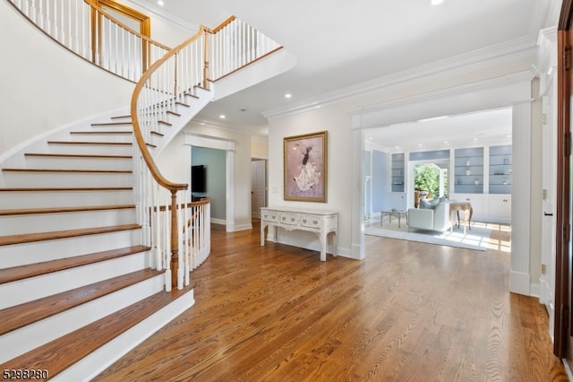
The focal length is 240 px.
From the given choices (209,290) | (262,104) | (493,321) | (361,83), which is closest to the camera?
(493,321)

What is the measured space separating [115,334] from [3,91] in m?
3.03

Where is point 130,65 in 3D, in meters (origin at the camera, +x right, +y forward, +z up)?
(-2.84, 4.43, 2.28)

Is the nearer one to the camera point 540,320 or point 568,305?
point 568,305

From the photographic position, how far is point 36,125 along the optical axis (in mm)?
3018

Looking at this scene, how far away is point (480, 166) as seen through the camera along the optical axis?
802 centimetres

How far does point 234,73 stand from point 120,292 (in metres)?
3.44

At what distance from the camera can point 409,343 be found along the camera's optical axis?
181 centimetres

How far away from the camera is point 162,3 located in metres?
4.55

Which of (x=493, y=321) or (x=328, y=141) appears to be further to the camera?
(x=328, y=141)

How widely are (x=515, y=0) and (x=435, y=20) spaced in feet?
1.86

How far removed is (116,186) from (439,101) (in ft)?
13.4

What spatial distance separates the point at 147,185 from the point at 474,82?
379 cm

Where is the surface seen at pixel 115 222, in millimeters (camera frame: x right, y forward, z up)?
(-1659, 2361, -308)

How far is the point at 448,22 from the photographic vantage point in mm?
2312

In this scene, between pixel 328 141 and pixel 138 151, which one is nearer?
pixel 138 151

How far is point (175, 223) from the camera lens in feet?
7.25

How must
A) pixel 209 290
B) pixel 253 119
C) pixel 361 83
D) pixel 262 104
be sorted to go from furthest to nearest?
1. pixel 253 119
2. pixel 262 104
3. pixel 361 83
4. pixel 209 290

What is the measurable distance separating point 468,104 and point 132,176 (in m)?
3.98

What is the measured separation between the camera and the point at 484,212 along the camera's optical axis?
7738 mm

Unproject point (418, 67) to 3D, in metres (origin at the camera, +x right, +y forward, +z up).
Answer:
(1.70, 3.15, 1.59)

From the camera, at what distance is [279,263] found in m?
3.70

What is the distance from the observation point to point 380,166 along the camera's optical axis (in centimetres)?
945
